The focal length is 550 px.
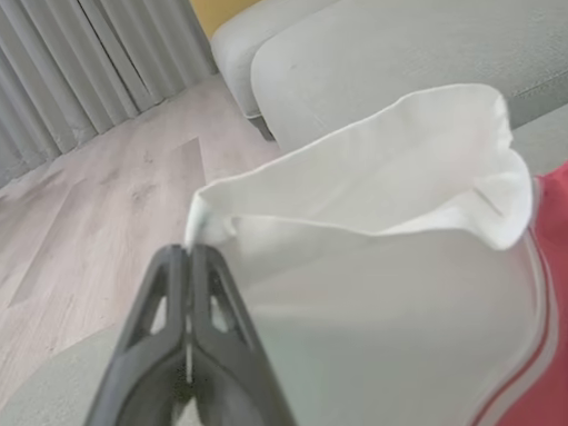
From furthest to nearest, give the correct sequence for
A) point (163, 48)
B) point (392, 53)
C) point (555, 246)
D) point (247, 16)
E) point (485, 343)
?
point (163, 48) > point (247, 16) > point (392, 53) > point (555, 246) > point (485, 343)

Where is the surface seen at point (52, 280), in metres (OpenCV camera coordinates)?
(-0.725, 0.215, 1.621)

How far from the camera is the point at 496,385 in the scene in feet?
0.512

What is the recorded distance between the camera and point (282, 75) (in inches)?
45.21

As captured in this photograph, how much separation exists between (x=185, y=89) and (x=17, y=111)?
44.75 inches

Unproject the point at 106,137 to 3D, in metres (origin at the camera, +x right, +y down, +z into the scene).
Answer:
(-1.135, -0.488, 3.361)

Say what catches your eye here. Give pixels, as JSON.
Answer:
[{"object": "white cloth", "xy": [397, 261]}]

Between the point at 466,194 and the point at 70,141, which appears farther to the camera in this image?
the point at 70,141

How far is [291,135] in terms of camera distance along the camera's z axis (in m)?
1.039

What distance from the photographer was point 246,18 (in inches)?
88.14

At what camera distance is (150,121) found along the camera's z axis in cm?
312.2

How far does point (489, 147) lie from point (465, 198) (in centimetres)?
2.2

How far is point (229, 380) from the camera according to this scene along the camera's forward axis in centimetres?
7.4

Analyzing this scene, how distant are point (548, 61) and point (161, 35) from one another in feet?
10.281

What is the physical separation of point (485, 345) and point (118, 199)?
2038 millimetres

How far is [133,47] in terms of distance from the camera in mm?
3408

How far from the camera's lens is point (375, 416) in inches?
5.50

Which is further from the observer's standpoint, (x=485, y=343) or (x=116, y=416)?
(x=485, y=343)
